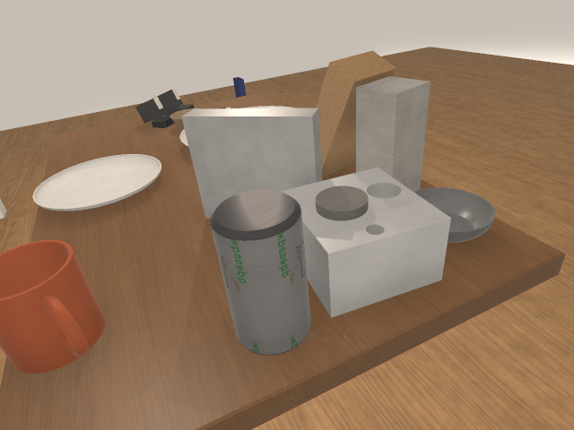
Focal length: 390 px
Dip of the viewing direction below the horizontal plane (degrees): 31
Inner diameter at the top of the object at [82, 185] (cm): 19.0
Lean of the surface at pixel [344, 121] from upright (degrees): 25
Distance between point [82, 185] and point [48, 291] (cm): 38.6
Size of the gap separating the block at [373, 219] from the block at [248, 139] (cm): 1.7
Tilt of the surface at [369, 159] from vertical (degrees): 0
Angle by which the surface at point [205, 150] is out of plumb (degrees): 0
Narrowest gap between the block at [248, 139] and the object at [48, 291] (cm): 17.7
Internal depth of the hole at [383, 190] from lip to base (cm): 1.3
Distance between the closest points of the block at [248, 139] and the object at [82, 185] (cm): 12.5
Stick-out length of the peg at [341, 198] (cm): 1.0
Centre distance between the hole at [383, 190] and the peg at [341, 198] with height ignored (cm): 5.2
